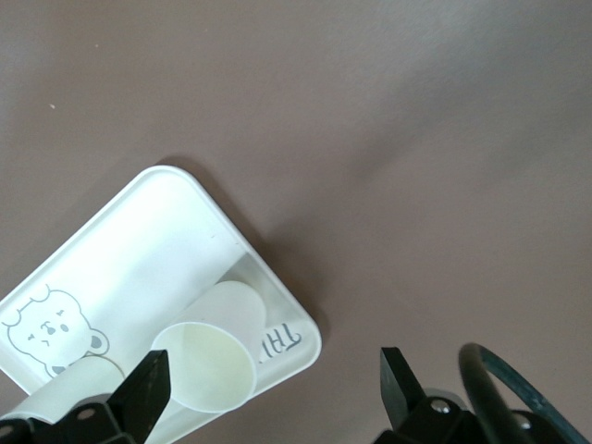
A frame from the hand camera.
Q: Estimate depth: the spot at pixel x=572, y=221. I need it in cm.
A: I'd say 26.6 centimeters.
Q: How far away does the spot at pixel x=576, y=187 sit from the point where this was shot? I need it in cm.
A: The spot at pixel x=576, y=187 sits about 25.8 centimeters away.
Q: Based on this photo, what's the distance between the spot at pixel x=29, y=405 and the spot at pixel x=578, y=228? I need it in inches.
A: About 18.1 inches apart.
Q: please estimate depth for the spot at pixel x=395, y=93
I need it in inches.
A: It's 10.0 inches away.
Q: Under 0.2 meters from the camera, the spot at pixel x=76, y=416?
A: yes
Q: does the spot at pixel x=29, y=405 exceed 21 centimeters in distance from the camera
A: yes
